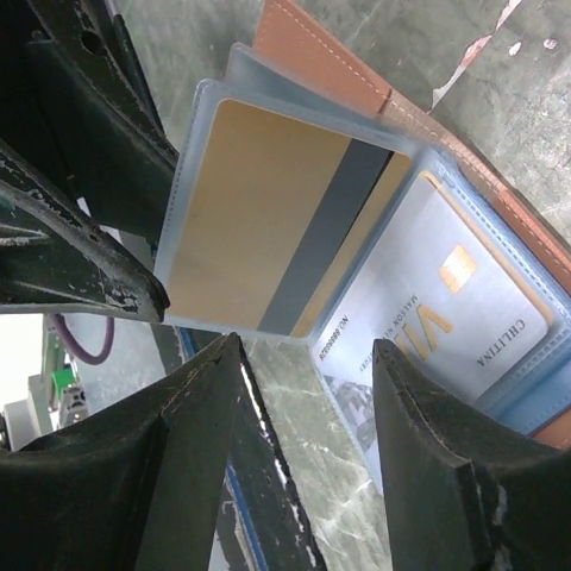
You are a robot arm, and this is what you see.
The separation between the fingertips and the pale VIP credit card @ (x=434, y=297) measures 4.0 centimeters.
